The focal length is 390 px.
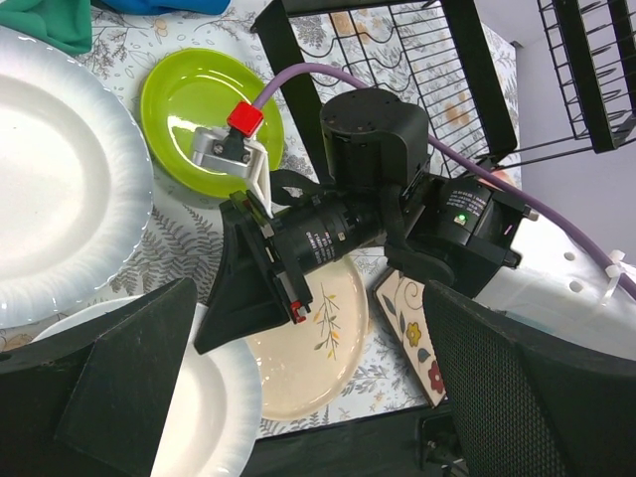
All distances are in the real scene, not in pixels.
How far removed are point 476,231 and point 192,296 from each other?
0.642 ft

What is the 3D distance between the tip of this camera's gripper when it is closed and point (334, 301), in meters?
0.32

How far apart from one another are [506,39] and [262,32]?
0.70 meters

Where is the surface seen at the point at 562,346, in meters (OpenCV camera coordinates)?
(0.055, 0.023, 0.084)

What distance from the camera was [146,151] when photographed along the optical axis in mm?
321

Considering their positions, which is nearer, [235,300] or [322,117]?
[322,117]

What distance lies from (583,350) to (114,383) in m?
0.10

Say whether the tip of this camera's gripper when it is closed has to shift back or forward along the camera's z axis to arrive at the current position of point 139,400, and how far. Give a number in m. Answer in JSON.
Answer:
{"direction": "back", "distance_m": 0.046}

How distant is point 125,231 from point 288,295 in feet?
0.46

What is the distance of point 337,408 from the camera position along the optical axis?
46.3 centimetres

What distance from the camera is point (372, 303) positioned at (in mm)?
513

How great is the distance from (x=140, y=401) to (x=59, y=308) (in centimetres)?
21.6

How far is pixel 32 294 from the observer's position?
0.27 metres

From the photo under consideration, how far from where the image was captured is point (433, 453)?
21.64 inches

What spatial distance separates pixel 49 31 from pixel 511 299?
39.5 centimetres

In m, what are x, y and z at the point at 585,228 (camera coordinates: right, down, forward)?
(0.527, -0.027, 0.736)

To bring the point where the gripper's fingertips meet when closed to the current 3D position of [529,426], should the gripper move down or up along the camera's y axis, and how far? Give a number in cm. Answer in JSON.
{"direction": "down", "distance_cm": 1.9}

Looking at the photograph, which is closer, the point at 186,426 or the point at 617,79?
the point at 186,426

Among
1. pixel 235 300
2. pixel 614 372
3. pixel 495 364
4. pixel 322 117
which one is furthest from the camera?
pixel 235 300

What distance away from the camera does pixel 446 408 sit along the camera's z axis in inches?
23.01

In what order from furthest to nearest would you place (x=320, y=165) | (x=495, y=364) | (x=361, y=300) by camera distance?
1. (x=361, y=300)
2. (x=320, y=165)
3. (x=495, y=364)

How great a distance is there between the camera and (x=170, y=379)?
12.5 centimetres

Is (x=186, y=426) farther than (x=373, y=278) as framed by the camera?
No

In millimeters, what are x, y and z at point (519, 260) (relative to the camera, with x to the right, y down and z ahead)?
(136, 12, 253)

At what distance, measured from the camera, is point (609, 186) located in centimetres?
71.6

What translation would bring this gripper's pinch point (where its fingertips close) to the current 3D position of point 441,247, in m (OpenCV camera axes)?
(0.091, -0.014, 0.117)

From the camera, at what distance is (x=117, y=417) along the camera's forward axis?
9.2 cm
